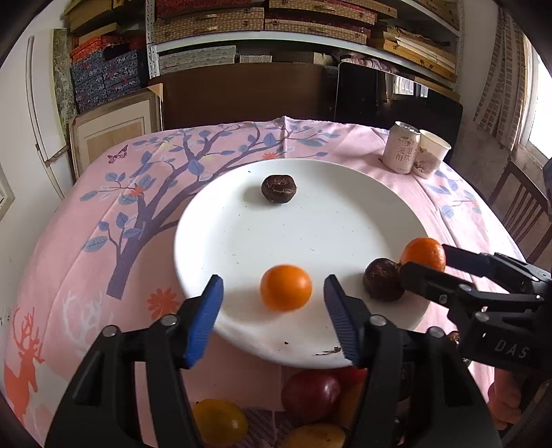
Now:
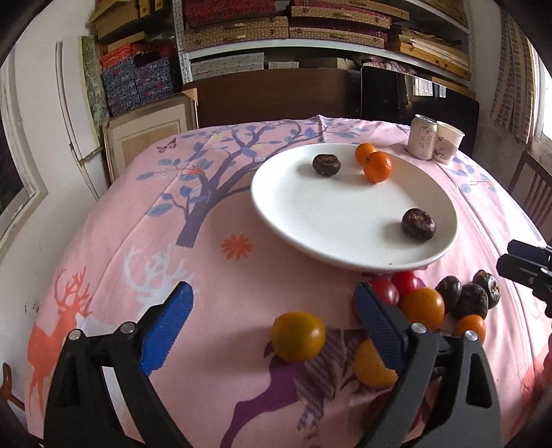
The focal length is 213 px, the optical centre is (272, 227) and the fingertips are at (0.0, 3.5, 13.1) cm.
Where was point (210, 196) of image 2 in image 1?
[144, 229]
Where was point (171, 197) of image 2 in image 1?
[107, 228]
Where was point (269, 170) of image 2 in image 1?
[205, 200]
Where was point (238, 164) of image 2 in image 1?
[180, 184]
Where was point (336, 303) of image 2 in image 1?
[270, 380]
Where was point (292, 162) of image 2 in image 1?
[238, 185]
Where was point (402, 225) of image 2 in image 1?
[364, 281]
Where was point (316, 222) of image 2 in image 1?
[253, 276]
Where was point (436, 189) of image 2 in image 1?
[414, 224]
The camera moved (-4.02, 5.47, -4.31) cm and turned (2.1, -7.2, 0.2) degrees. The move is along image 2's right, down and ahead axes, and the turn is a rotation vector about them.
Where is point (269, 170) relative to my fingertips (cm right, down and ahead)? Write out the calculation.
Match in image 1: (205, 200)
Lens distortion: small
Corrected for the turn = (205, 200) rotated by (-2.1, 7.2, -0.2) degrees = (234, 209)
Shift in y = 209 - 170 = 39 px
Pixels from centre = 209 - 227 = -18 px
Depth = (focal length * move down - pixels from centre * move ahead) / shift = (213 * 5.47 - (-18) * (-4.31)) / 39 = (1165.11 - 77.58) / 39 = 1087.53 / 39 = 27.9 cm
Right of the camera: about -0.4 cm
Down from the camera: about -7.7 cm
From the fingertips = (right, down, depth) - fingertips = (-0.4, -7.7, 27.9) - (0.0, 3.5, 13.1) = (-0.4, -11.2, 14.8) cm
Would the fingertips close on that exact spot? no
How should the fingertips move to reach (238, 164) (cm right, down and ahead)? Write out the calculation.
Match in image 1: (180, 184)
Lens distortion: small
Corrected for the turn = (180, 184) rotated by (-2.1, 7.2, -0.2) degrees = (211, 194)
Shift in y = 194 - 164 = 30 px
Pixels from centre = 194 - 227 = -33 px
Depth = (focal length * move down - pixels from centre * move ahead) / shift = (213 * 5.47 - (-33) * (-4.31)) / 30 = (1165.11 - 142.23) / 30 = 1022.88 / 30 = 34.1 cm
Right of the camera: about -5.8 cm
Down from the camera: about -10.4 cm
From the fingertips = (right, down, depth) - fingertips = (-5.8, -10.4, 34.1) - (0.0, 3.5, 13.1) = (-5.8, -13.9, 21.0) cm
Would the fingertips close on that exact spot? no
